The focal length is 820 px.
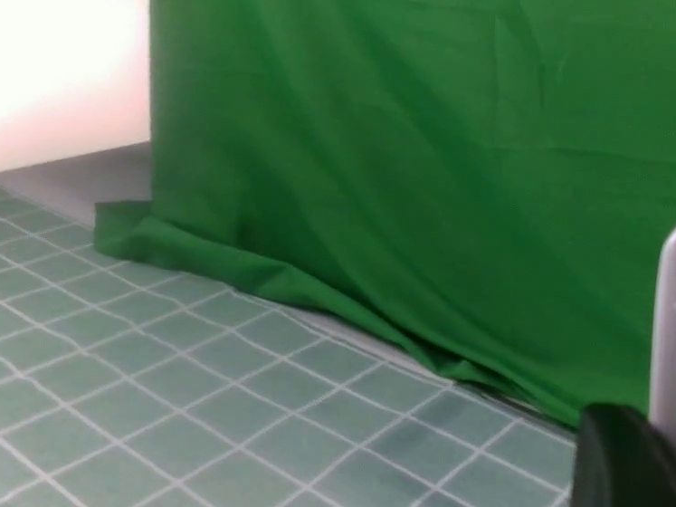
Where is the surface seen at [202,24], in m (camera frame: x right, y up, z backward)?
(-0.097, 0.164, -0.596)

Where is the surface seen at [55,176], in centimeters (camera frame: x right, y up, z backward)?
(-27.3, 7.4, -81.4)

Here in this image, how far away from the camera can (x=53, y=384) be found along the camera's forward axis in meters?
0.481

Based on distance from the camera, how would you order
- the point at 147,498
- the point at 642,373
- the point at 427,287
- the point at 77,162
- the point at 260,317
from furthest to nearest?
the point at 77,162 → the point at 260,317 → the point at 427,287 → the point at 642,373 → the point at 147,498

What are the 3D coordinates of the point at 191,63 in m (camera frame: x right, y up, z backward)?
(-0.107, 0.140, -0.612)

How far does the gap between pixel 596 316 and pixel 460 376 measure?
0.093 meters

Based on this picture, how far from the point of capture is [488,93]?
45.2 cm

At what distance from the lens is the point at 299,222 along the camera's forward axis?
0.576 m

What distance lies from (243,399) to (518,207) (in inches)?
7.44

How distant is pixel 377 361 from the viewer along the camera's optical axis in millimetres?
509

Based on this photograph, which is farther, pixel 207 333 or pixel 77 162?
pixel 77 162

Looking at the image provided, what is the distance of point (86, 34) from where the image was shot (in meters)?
1.174

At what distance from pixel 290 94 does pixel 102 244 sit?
209 millimetres

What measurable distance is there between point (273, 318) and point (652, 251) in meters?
0.254

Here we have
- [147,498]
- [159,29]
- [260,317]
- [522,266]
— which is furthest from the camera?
[159,29]

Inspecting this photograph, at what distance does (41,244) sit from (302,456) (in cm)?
34.3

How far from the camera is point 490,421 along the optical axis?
45.1 centimetres

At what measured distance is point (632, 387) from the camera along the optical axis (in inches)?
16.97

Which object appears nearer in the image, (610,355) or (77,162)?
(610,355)

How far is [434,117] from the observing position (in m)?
0.479

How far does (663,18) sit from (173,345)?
0.339m

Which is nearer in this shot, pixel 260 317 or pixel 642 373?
pixel 642 373

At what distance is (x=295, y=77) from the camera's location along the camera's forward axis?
1.785 feet
